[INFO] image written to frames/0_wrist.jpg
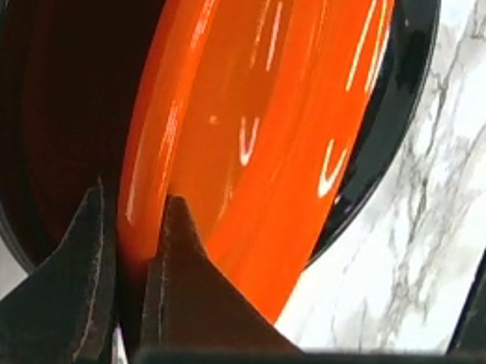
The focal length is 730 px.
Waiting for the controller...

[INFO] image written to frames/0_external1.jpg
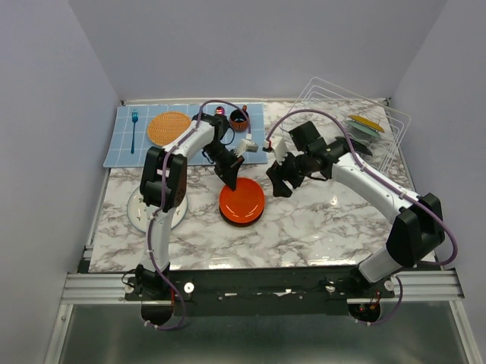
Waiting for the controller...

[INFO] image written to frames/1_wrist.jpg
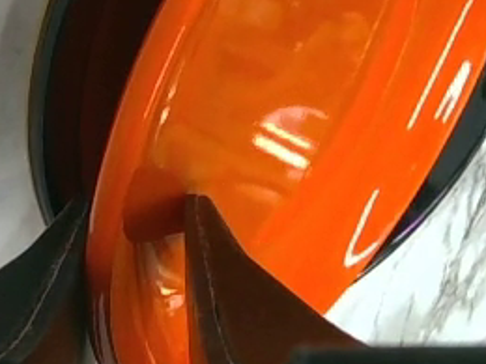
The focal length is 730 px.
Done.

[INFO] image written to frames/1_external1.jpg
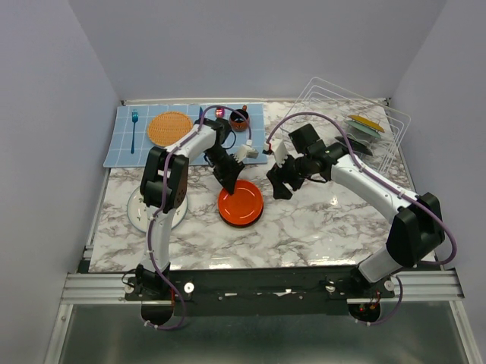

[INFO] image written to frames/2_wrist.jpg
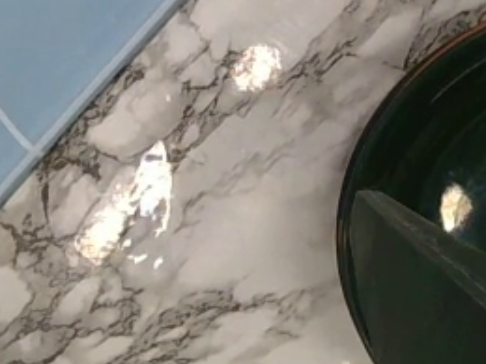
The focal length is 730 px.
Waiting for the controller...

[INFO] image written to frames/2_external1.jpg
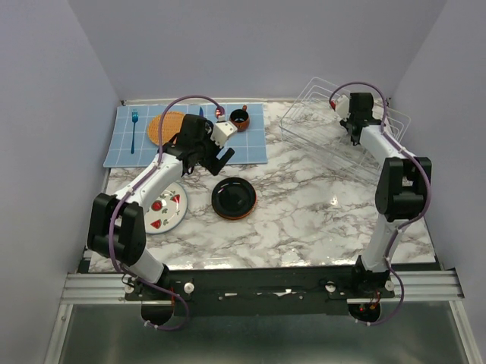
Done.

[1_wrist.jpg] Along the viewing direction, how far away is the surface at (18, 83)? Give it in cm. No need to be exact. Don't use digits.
fifteen centimetres

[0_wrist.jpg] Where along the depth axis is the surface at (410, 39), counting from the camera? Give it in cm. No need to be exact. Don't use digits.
twenty-three centimetres

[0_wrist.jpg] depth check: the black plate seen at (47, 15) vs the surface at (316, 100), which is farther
the surface at (316, 100)

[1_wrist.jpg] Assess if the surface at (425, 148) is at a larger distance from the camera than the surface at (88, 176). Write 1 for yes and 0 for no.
1

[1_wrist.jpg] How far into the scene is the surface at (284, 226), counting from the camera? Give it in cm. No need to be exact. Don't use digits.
nineteen centimetres

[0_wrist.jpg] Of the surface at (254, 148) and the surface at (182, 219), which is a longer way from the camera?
the surface at (254, 148)

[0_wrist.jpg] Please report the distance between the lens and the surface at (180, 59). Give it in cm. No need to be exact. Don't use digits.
ten centimetres

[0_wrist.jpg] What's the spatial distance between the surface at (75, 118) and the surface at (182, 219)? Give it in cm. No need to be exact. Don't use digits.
five centimetres

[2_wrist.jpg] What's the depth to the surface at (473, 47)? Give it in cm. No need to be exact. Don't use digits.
twenty-two centimetres

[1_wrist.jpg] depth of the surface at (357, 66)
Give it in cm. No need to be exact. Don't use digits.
eighteen centimetres

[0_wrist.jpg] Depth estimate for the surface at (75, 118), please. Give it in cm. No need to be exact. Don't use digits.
sixteen centimetres

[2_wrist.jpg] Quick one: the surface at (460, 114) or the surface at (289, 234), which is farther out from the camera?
the surface at (289, 234)

